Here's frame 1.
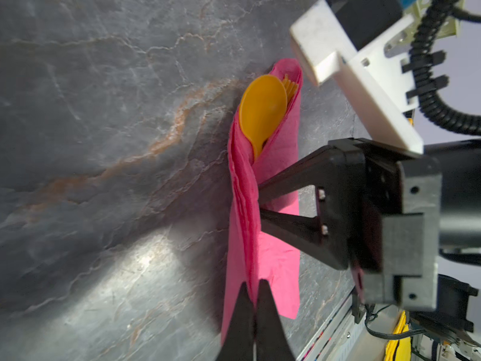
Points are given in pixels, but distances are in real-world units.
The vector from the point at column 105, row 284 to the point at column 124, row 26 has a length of 12.2 cm.
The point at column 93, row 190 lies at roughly 10.2 cm from the camera.
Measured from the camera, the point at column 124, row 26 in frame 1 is 10.2 cm away.
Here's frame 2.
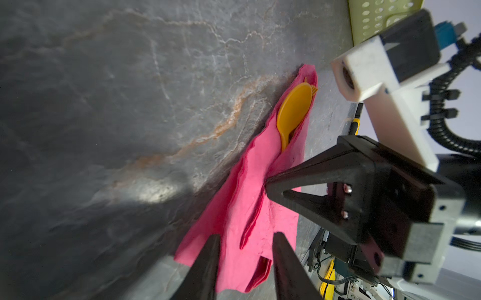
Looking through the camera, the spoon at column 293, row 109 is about 15.0 cm away.
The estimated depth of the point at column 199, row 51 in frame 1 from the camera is 12.6 cm.
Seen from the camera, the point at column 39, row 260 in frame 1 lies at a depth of 9.4 cm.
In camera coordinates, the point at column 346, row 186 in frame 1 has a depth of 10.6 cm.
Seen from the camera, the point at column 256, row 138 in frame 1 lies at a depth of 15.3 cm.
